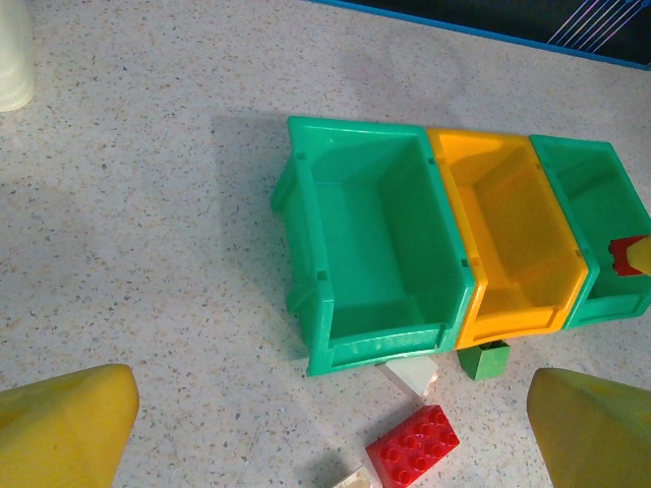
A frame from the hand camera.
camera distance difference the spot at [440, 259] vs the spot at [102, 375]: 223 millimeters
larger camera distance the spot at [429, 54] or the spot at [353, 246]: the spot at [429, 54]
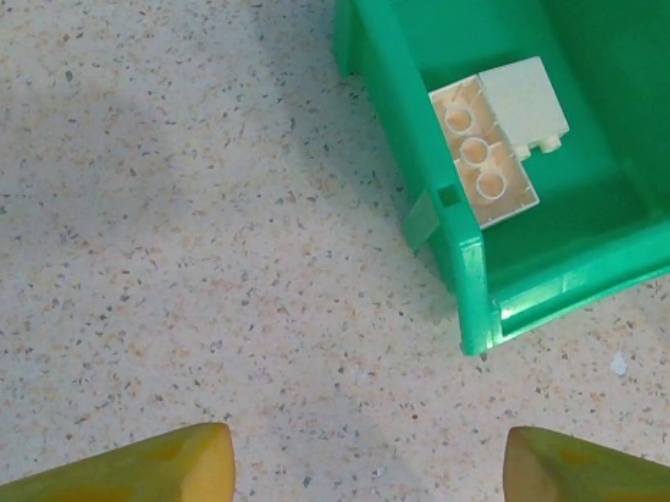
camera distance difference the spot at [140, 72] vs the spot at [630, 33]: 42 millimeters
